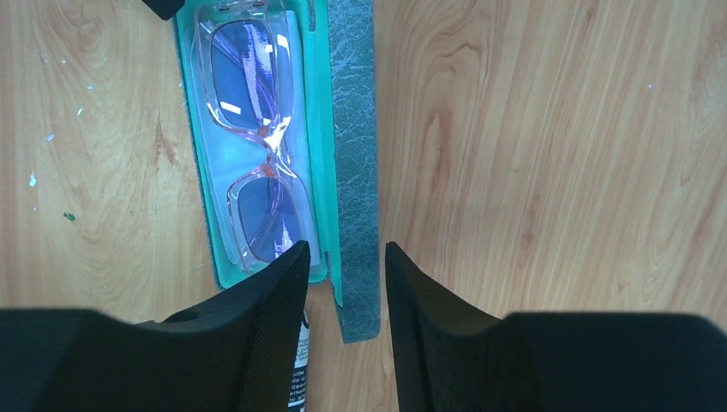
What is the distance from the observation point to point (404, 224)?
240mm

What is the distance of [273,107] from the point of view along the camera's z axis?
0.199 meters

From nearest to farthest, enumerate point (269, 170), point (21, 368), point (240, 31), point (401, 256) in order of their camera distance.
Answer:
1. point (21, 368)
2. point (401, 256)
3. point (240, 31)
4. point (269, 170)

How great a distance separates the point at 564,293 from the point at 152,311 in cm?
28.7

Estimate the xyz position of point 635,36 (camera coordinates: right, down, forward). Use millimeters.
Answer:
(176, -107, 233)

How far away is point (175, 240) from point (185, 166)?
0.046 meters

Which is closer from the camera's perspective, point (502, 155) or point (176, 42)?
point (176, 42)

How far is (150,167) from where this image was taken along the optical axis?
0.677ft

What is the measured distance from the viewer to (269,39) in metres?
0.188

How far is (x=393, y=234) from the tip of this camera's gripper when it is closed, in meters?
0.096

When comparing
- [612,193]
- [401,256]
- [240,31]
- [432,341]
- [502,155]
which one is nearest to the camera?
[432,341]

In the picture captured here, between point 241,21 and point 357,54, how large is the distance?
3.57 inches

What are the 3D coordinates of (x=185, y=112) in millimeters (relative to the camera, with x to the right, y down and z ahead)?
(-96, -50, 202)

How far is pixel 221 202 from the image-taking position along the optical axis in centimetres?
21.2

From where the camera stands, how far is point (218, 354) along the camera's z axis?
0.056 meters

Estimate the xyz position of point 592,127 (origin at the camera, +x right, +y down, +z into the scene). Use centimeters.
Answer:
(15.6, -5.1, 24.5)

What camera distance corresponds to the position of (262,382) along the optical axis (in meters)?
0.081

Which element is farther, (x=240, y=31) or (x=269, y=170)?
(x=269, y=170)

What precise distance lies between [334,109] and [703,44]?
10.64 inches

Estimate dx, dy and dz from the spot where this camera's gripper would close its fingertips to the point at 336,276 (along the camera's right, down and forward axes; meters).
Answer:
(-0.004, 0.010, 0.001)

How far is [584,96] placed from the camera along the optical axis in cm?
23.8

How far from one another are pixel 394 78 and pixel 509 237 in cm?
13.4

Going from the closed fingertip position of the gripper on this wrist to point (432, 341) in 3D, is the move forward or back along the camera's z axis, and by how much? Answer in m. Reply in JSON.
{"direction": "back", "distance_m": 0.095}

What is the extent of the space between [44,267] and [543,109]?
31.7cm

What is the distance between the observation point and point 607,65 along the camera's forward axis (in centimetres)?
23.5

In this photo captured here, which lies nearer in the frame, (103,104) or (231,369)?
(231,369)

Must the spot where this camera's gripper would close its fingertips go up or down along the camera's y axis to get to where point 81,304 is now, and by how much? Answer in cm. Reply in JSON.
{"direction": "down", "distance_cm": 4.1}
